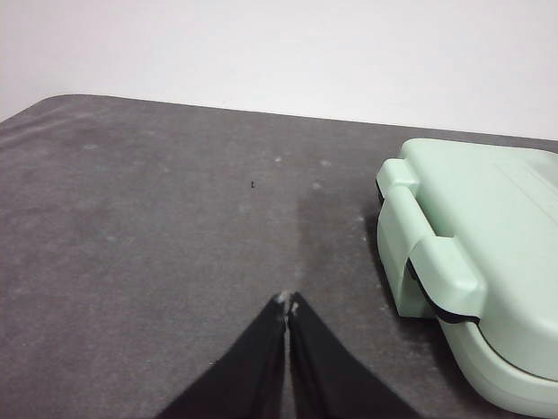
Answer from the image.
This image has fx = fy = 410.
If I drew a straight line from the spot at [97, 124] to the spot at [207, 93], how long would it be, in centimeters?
19.0cm
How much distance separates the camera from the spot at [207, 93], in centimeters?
69.5cm
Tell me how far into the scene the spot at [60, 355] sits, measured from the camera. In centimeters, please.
25.3cm
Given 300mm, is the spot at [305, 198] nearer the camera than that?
no
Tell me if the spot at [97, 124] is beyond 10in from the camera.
yes
